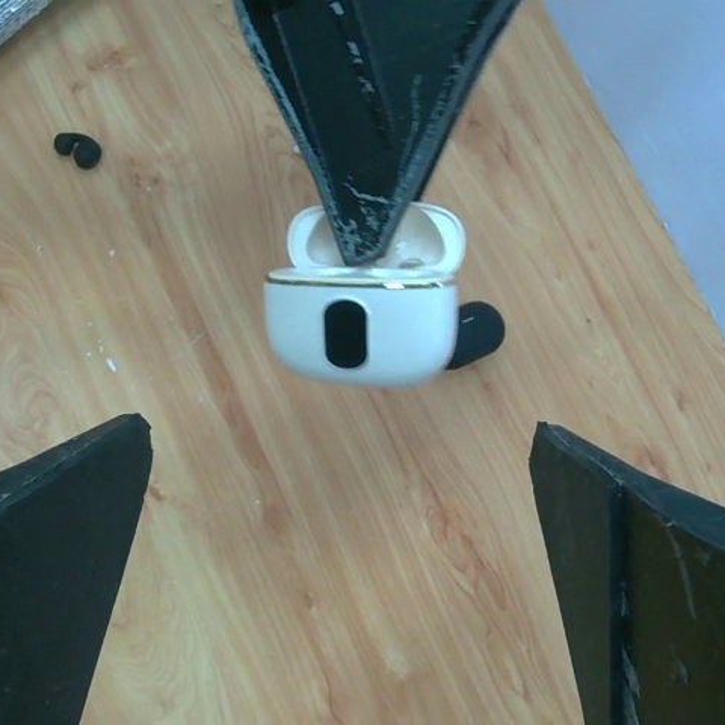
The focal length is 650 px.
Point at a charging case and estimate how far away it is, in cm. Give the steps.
Location: (363, 320)
Opposite edges: (266, 282), (457, 300)
Apparent size = √((457 − 266)² + (300 − 282)²) = 192 px
Real size ≈ 5.1 cm
Depth = focal length × real size ÷ apparent size = 650 × 5.1 ÷ 192 = 17.3 cm
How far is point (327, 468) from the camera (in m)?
0.402
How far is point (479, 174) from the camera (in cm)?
52.4
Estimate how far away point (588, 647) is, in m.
0.111
